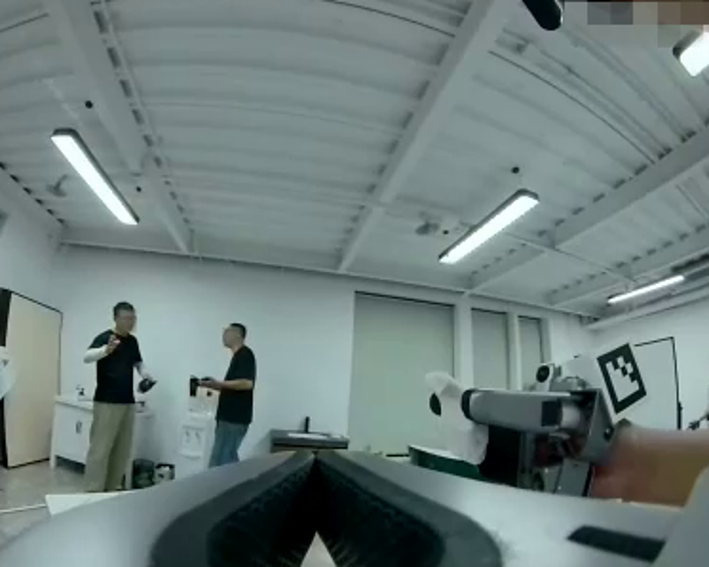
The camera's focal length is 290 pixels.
is pixel <510, 292> further away than 2.6 m from cam
(Y/N)

Y

Range to pixel <255, 307>? Use m. Digits only.

3.44

Pixel <335, 78> or pixel <168, 463>, which one's closer?

pixel <335, 78>

How far into the scene is pixel <339, 316>, counting from the camera? Use m. Digits only.

3.70

Not the pixel distance, the real one: how far is pixel <335, 78> from pixel <168, 463>? Use m. Digits only.

4.00

Taking depth into account, what's the distance between pixel <255, 307> and pixel <151, 415>? Use m. Digits only.

1.85

